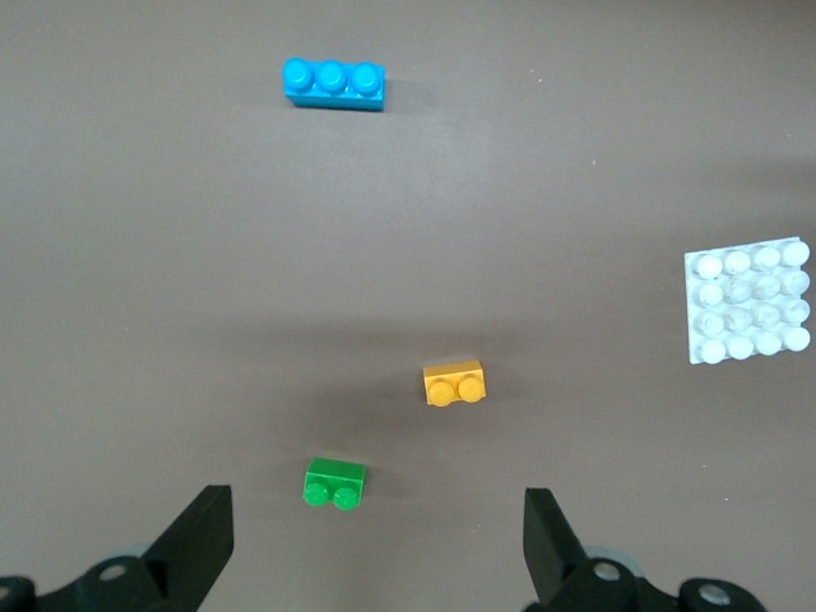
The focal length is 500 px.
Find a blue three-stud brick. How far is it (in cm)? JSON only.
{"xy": [329, 83], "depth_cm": 45.6}
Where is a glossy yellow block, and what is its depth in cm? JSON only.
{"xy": [451, 381], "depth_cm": 51.2}
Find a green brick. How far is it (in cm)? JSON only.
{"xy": [335, 481], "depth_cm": 53.4}
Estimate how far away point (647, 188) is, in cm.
52.7
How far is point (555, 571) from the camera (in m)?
0.120
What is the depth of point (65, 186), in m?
0.509
